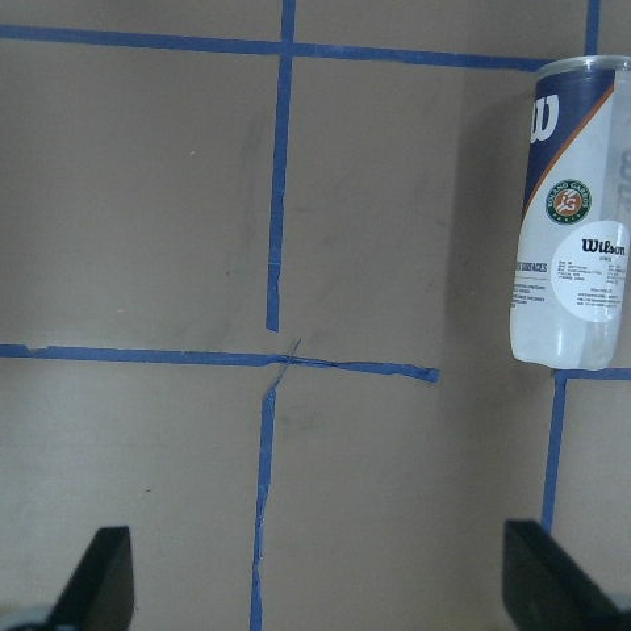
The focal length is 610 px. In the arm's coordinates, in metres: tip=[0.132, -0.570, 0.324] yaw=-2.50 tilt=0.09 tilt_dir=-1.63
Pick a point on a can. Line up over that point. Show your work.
Can: pixel (590, 99)
Spot straight below the gripper: (264, 375)
Error right in the image: about 0.220 m
Error up in the image: about 0.190 m
Image right, in the arm's axes = (cos(yaw), sin(yaw)) = (cos(-2.50), sin(-2.50)) = (-0.801, -0.598)
Image up, in the arm's axes = (-sin(yaw), cos(yaw)) = (0.598, -0.801)
Move = error right * image right + error up * image up = 0.220 * (-0.801, -0.598) + 0.190 * (0.598, -0.801) = (-0.063, -0.284) m
Goal = tip + move = (0.132, -0.570) + (-0.063, -0.284) = (0.069, -0.854) m
Distance to move = sqrt((-0.063)^2 + (-0.284)^2) = 0.291 m
Already lined up (within 0.02 m)? 0.291 >= 0.02, so no
